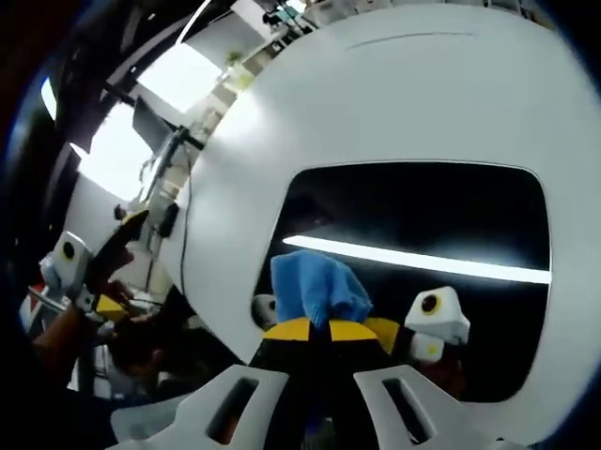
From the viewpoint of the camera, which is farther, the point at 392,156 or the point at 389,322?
the point at 392,156

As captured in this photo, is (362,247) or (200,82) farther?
(200,82)

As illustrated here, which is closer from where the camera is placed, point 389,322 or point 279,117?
point 389,322

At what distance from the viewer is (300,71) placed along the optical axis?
1.184 ft

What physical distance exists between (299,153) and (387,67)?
192mm

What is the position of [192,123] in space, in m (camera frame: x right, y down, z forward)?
(-2.579, -2.322, 3.286)

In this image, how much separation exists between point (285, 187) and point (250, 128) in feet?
0.77

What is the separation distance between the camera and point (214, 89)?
318.2cm

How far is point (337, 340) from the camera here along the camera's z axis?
8.2 cm

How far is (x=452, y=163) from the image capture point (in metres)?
0.11

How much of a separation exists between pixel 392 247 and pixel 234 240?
185mm

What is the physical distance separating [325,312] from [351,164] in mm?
125

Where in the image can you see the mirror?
(451, 216)

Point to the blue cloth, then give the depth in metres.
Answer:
(317, 289), 0.107 metres

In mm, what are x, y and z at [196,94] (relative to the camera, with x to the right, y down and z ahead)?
(-2549, -3018, 3075)

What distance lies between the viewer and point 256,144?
30.0 cm

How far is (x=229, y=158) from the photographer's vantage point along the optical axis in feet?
1.15

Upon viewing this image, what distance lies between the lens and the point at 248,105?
0.46m

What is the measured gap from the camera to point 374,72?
210 mm
